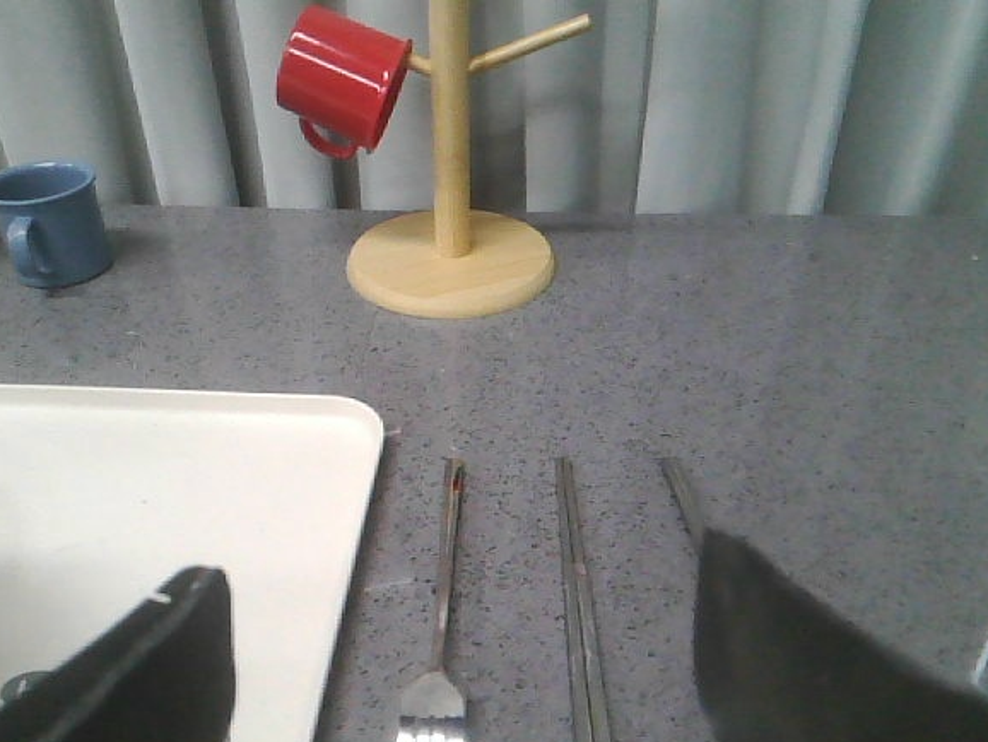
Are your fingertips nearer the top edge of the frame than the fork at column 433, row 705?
Yes
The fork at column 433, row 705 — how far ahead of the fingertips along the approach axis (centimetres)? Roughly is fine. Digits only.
16
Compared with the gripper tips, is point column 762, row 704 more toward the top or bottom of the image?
Bottom
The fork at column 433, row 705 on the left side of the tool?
Yes
